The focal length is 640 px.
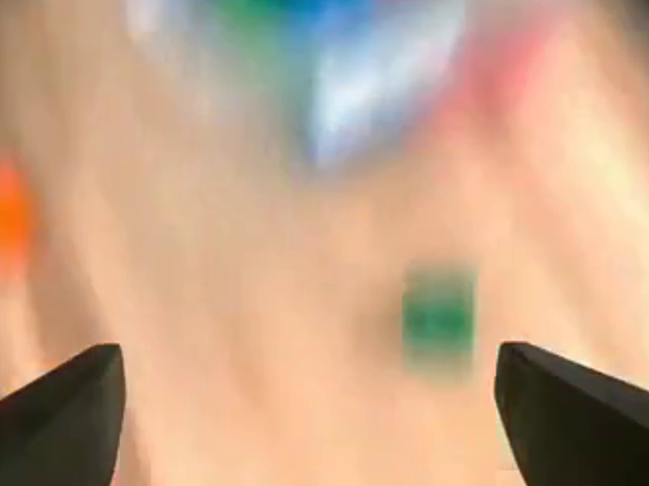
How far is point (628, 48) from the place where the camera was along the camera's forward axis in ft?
1.11

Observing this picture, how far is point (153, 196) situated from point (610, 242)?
0.23m

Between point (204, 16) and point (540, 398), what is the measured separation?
33.8 centimetres

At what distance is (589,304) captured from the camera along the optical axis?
31.1 centimetres

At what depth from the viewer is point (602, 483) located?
0.08 m

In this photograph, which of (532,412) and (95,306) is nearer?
(532,412)

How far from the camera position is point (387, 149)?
13.46 inches

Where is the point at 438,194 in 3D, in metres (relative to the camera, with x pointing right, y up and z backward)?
(0.057, 0.024, -0.333)

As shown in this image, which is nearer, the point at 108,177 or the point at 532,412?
the point at 532,412

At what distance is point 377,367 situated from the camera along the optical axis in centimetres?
31.5

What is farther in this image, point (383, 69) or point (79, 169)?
point (79, 169)

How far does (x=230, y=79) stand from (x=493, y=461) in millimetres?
244

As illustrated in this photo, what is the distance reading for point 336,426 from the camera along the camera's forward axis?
31.0cm

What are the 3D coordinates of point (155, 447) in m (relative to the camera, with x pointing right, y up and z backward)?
(-0.087, -0.105, -0.316)

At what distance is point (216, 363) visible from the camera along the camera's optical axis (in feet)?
1.06

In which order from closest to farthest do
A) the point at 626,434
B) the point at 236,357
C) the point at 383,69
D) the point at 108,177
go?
the point at 626,434 < the point at 383,69 < the point at 236,357 < the point at 108,177

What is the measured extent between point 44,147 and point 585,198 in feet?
0.98

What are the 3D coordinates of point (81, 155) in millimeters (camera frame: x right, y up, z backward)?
(-144, 52, -365)

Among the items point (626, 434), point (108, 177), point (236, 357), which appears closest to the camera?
point (626, 434)

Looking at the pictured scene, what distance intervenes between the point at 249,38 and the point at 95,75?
0.323 ft

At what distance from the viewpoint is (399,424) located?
307 millimetres

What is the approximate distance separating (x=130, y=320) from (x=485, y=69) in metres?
0.23

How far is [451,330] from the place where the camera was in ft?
1.03
